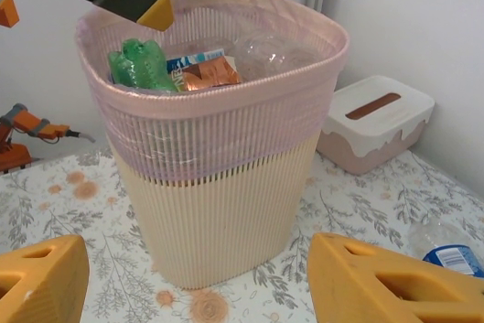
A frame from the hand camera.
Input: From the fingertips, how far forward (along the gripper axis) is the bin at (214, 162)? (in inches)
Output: about 7.8 inches
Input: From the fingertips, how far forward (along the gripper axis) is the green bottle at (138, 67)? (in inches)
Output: about 11.0 inches
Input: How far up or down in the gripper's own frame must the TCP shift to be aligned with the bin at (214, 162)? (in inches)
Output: 3.9 inches down
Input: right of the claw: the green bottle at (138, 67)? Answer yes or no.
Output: no
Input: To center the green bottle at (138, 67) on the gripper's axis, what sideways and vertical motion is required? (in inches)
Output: 2.3 inches left / 1.6 inches down
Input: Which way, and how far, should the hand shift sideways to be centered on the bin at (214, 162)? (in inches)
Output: 0.6 inches right
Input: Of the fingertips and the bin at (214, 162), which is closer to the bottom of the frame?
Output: the fingertips
